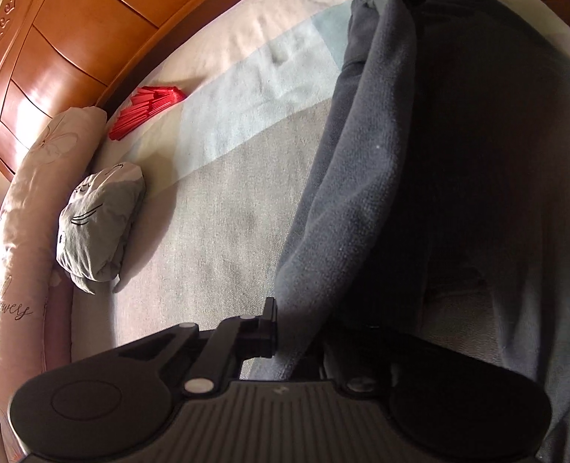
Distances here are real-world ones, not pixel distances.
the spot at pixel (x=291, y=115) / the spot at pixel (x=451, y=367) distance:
24 cm.
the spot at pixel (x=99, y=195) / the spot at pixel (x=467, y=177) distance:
40 cm.
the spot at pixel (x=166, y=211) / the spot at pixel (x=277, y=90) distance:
19 cm.
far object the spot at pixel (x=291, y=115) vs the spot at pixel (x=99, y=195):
The spot at pixel (x=99, y=195).
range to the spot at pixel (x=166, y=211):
31 cm.
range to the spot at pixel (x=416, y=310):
13 cm.
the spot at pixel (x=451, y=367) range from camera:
6 cm.
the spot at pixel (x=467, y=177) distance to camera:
13 cm.
